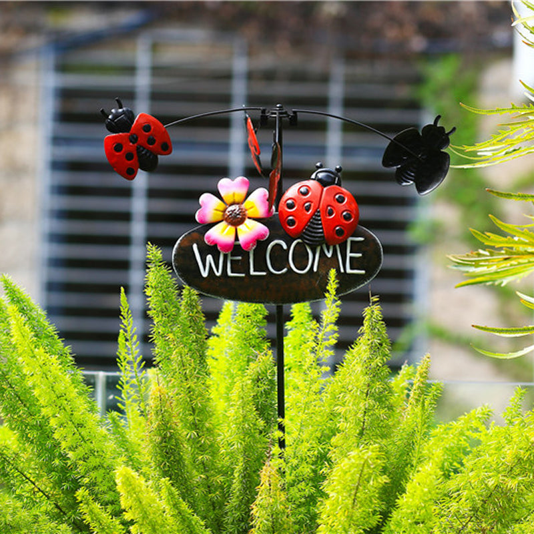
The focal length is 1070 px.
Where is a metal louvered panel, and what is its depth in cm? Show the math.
Position in the image: (197, 161)
Edges: (45, 201), (418, 121)
Size in pixels = sqrt((418 - 45)^2 + (201 - 121)^2) = 381 px
True size: about 155.6 cm
Distance = focal length * true size / size in pixels = 1070 * 155.6 / 381 = 437.0 cm
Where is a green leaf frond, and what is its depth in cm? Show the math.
Position in the image: (67, 414)
Edges: (9, 310), (115, 510)
Size in pixels = sqrt((115 - 9)^2 + (510 - 310)^2) = 226 px
True size: about 27.9 cm
Distance = focal length * true size / size in pixels = 1070 * 27.9 / 226 = 132.1 cm
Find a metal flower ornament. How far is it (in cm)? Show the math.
Position in the image: (234, 215)
Edges: (208, 244), (259, 187)
Size in pixels = sqrt((259 - 208)^2 + (244 - 187)^2) = 76 px
True size: about 10.2 cm
Distance = focal length * true size / size in pixels = 1070 * 10.2 / 76 = 143.6 cm
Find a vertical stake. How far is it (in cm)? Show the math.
Position in the image: (281, 307)
Edges: (278, 104), (281, 448)
Size in pixels = sqrt((281 - 278)^2 + (448 - 104)^2) = 344 px
True size: about 44.0 cm
Distance = focal length * true size / size in pixels = 1070 * 44.0 / 344 = 136.9 cm
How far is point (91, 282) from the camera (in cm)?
447.7
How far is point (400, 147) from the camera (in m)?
1.494
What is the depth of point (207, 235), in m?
1.422
